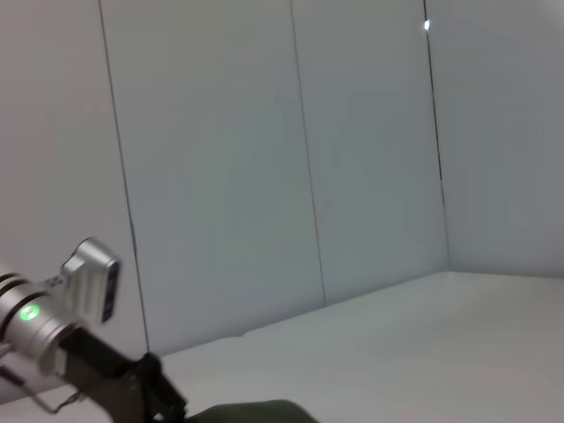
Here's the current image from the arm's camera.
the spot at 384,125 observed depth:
1222 mm
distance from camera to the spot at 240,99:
1019 mm
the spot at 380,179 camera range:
1212 mm
